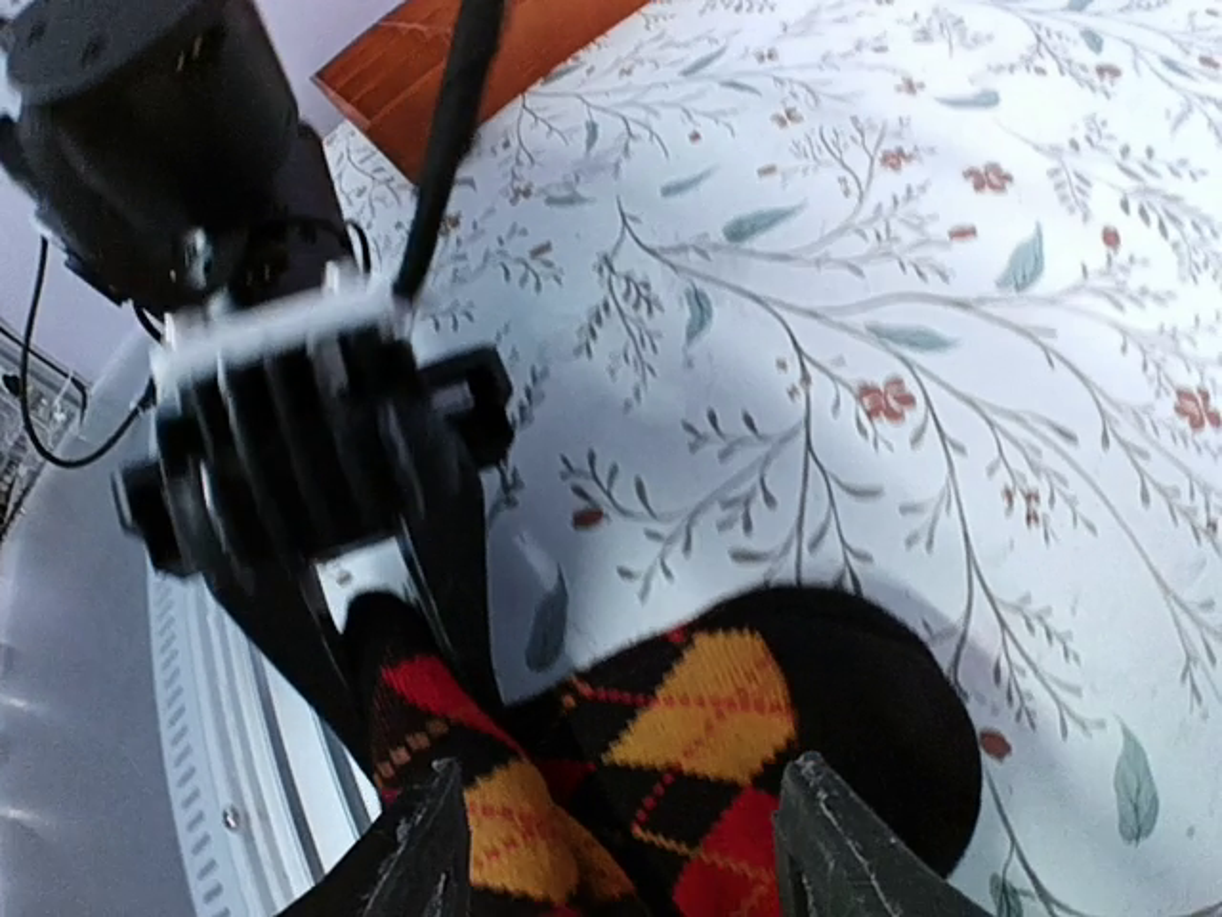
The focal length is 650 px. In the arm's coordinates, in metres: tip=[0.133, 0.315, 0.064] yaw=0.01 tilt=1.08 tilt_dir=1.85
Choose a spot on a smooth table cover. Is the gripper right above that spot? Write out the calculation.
Smooth table cover: at (842, 285)
Spot straight below the gripper: (708, 794)
Error right in the picture ≈ 0.053 m
Error up in the picture ≈ 0.138 m
Picture right, in the arm's axes = (cos(yaw), sin(yaw)) = (cos(0.01), sin(0.01)) = (1.000, 0.010)
Picture up, in the arm's axes = (-sin(yaw), cos(yaw)) = (-0.010, 1.000)
Move = error right * picture right + error up * picture up = 0.053 * (1.000, 0.010) + 0.138 * (-0.010, 1.000) = (0.052, 0.139) m
Target = tip + move = (0.133, 0.315) + (0.052, 0.139) = (0.185, 0.454) m
Distance to move = sqrt(0.052^2 + 0.139^2) = 0.148 m
Lined up (within 0.02 m)? 0.148 >= 0.02, so no
